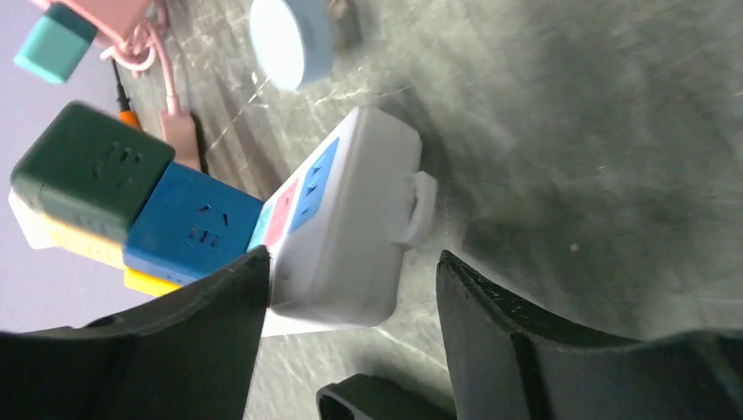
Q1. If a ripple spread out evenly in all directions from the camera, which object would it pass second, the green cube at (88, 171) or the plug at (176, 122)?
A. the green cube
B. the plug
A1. B

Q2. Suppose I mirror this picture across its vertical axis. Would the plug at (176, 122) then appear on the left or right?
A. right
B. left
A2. A

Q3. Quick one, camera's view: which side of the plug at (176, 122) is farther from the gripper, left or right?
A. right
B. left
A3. B

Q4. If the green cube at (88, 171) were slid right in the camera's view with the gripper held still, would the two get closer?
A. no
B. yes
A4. B

